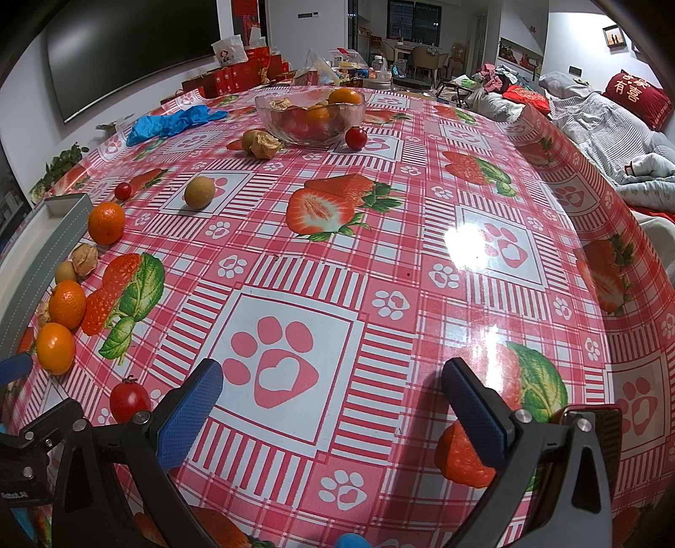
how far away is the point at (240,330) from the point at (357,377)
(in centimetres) 6.3
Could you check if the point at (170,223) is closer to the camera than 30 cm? Yes
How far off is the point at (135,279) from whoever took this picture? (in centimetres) 14.7
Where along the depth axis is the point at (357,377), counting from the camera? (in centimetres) 11.2
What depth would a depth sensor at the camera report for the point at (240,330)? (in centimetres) 12.6
